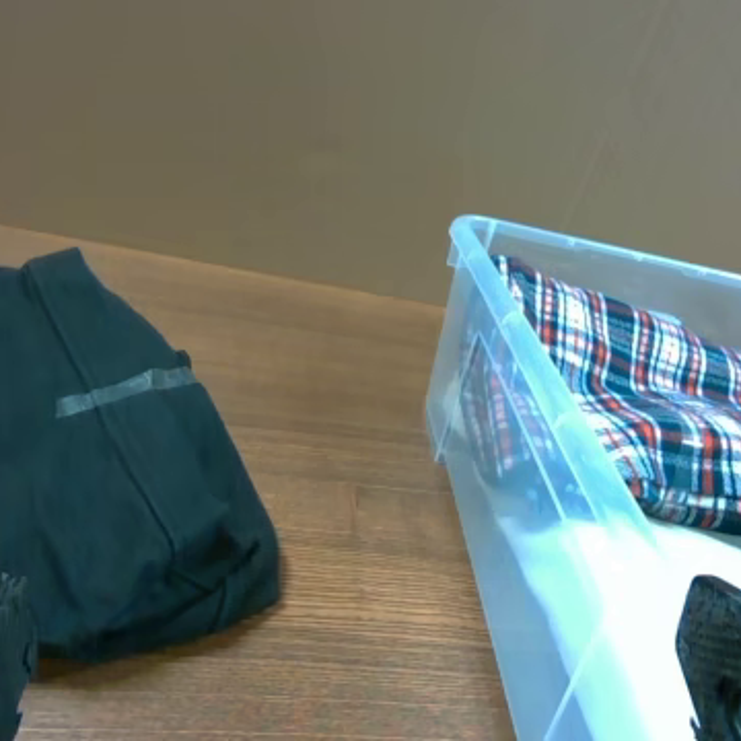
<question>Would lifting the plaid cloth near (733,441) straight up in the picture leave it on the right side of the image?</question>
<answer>Yes.</answer>
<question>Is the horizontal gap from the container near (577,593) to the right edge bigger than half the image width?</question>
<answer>No.</answer>
